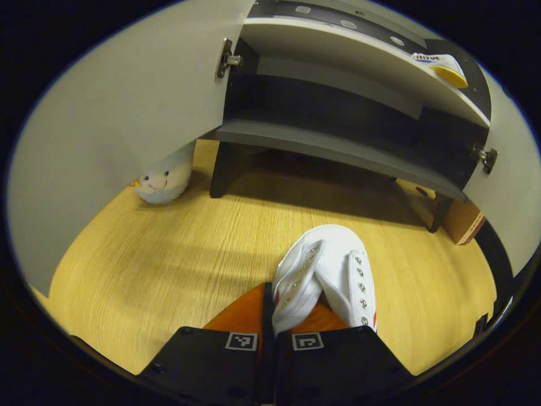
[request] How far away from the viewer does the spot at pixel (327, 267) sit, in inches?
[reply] 4.4
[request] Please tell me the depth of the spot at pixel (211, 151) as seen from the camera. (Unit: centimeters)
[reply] 41.3
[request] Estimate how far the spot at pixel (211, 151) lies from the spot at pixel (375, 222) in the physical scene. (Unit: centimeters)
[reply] 40.3
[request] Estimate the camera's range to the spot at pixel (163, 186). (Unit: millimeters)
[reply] 227
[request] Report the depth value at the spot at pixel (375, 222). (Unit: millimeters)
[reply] 286
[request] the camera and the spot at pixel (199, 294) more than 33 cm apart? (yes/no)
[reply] no
